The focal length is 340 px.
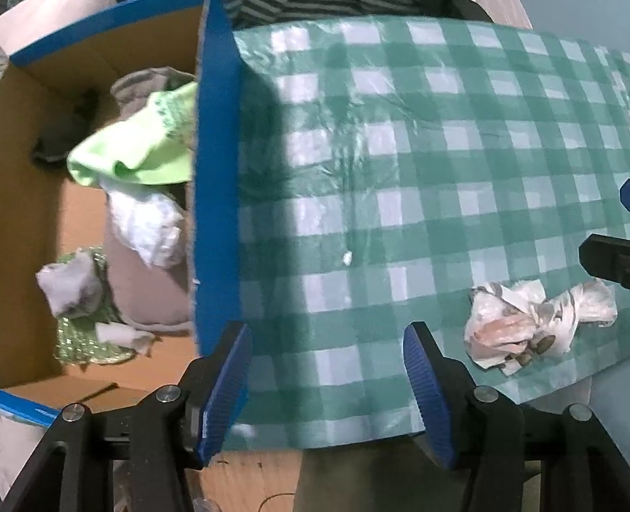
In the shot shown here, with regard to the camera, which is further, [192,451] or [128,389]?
[128,389]

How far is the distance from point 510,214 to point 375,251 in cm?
12.8

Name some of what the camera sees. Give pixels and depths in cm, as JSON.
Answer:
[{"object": "green checked table", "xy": [438, 155], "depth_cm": 26.7}, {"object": "crumpled white patterned cloth", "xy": [532, 320], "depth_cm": 22.4}, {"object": "blue cardboard box", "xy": [211, 176], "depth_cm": 19.0}, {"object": "lime-green cloth", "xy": [133, 149], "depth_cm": 20.2}]

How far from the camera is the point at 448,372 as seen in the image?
0.086 m

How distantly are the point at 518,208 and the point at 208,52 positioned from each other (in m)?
0.275

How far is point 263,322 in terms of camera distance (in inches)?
10.28

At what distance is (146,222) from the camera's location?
19.3 centimetres

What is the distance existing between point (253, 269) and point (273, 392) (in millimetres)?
101

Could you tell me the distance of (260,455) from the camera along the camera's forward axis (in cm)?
93.2

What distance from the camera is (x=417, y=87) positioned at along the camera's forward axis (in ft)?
0.893

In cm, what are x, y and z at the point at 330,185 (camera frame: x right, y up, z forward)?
(1.2, 5.6, 26.7)

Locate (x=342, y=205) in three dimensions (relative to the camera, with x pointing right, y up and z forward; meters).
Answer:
(0.022, 0.040, 0.266)

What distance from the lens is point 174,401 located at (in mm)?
75

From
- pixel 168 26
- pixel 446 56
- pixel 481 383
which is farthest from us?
pixel 446 56

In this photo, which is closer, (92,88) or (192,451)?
(192,451)

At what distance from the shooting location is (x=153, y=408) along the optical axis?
0.234ft

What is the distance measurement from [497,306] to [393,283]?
8.6 centimetres

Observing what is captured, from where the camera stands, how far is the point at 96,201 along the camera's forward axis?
0.273 metres
